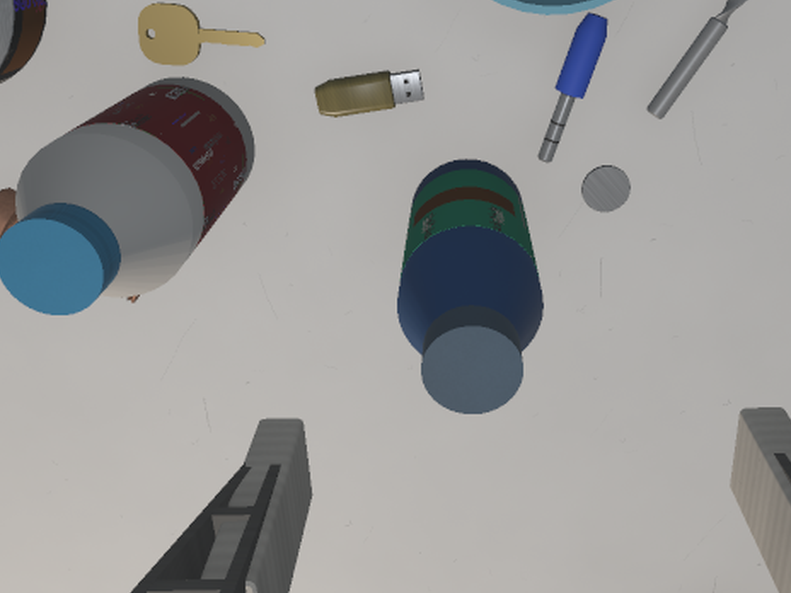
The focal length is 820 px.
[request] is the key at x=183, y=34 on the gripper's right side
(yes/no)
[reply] No
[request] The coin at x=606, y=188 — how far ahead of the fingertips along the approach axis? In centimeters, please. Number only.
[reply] 19.7
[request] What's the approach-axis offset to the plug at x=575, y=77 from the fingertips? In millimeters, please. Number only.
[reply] 187
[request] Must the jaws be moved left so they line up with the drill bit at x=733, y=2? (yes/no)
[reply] No
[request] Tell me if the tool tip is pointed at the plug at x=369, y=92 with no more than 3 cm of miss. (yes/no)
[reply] No
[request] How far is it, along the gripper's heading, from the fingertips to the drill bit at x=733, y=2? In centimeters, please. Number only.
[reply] 19.3
